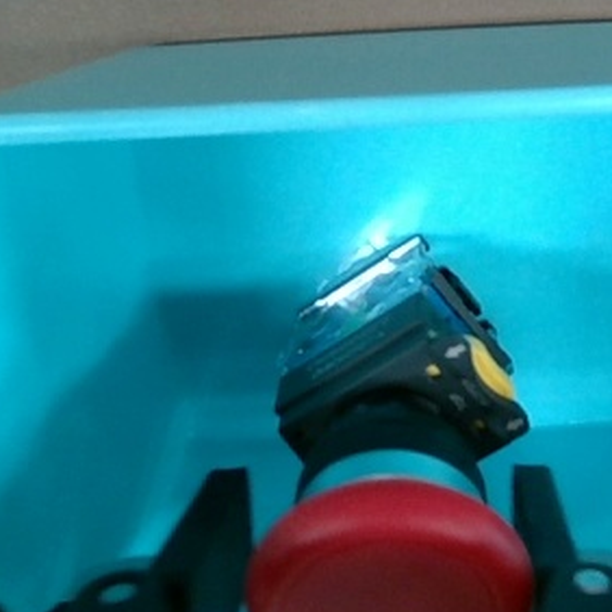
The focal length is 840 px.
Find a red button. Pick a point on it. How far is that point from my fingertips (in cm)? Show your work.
Where the fingertips would meet: pixel (381, 511), depth ≈ 16.4 cm
Red button: pixel (387, 597), depth ≈ 10.9 cm
Ahead = object depth - fingertip depth = 10.9 - 16.4 = -5.5 cm
Right of the fingertips ≈ 0.4 cm
Down from the fingertips ≈ -1.0 cm
Distance = sqrt(ahead^2 + right^2 + down^2) = sqrt((-5.5)^2 + 0.4^2 + (-1.0)^2) = 5.6 cm
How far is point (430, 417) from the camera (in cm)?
13.1
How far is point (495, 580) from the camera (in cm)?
10.9
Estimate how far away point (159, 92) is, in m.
0.104
